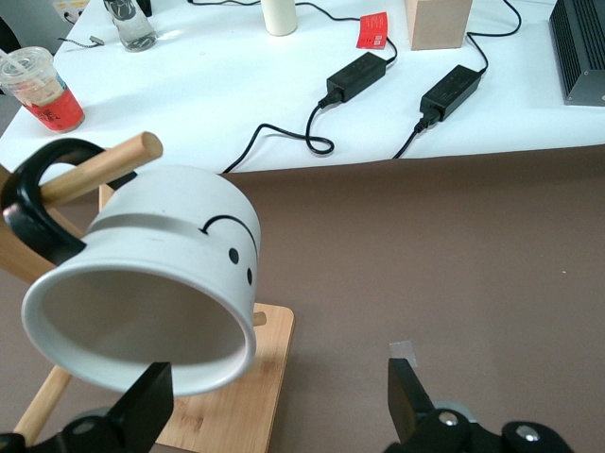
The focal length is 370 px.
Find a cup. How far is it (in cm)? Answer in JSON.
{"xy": [32, 80], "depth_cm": 59.1}
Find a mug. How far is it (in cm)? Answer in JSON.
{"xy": [156, 287], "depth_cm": 20.2}
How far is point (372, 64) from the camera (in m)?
0.637
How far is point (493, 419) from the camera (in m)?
0.352
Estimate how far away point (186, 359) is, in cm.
19.4
